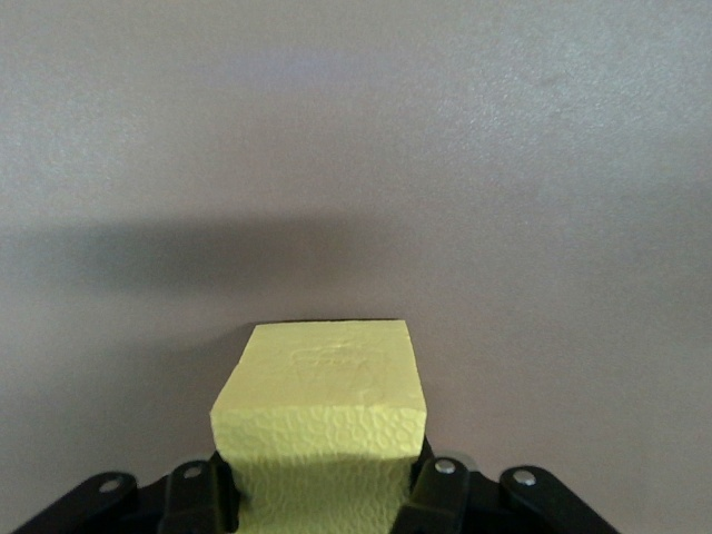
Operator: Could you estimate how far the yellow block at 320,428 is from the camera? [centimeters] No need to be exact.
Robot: 11
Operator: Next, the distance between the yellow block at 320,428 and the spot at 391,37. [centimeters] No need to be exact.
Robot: 14
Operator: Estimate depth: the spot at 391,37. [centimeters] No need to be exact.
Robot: 16
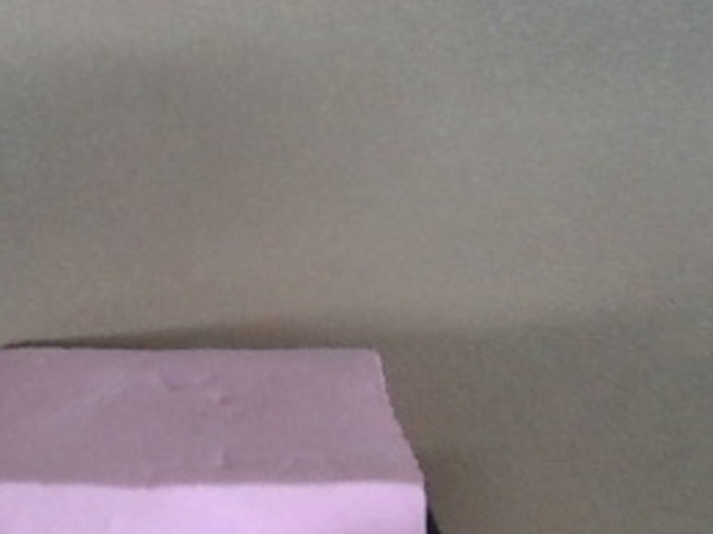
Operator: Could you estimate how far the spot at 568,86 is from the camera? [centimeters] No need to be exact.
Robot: 17
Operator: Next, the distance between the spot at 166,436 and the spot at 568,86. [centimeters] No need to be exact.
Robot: 8
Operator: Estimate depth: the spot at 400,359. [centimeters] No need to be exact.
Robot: 18
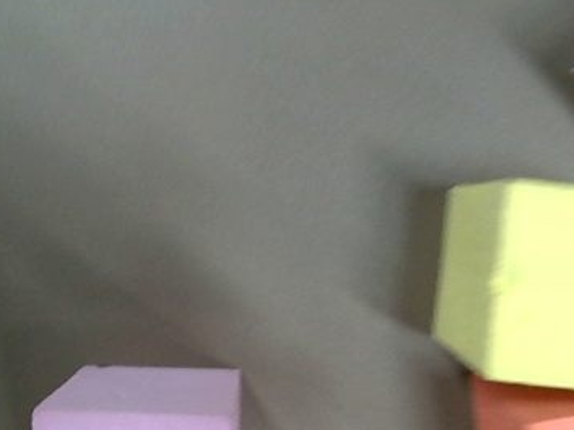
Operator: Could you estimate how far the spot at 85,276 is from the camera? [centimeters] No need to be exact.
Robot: 24
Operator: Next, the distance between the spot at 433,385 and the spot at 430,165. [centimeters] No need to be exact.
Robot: 8
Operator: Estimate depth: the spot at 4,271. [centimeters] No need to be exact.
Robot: 24
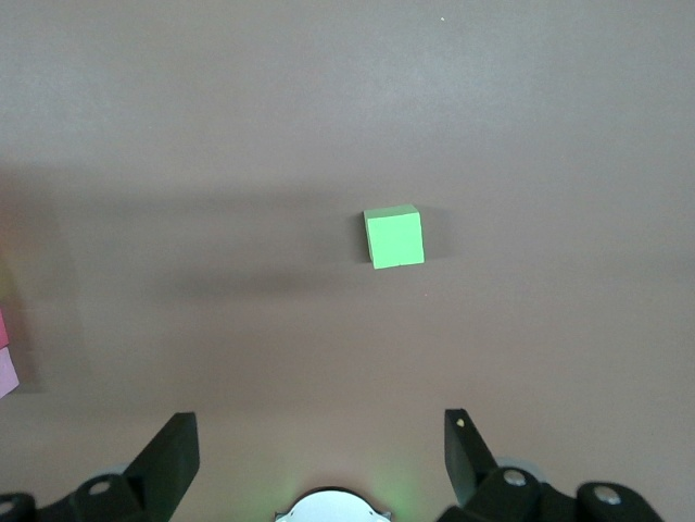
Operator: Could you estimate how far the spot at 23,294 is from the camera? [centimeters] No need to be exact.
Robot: 56
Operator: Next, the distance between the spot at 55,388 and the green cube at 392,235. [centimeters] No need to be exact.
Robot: 54
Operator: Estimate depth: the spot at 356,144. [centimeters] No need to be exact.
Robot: 50
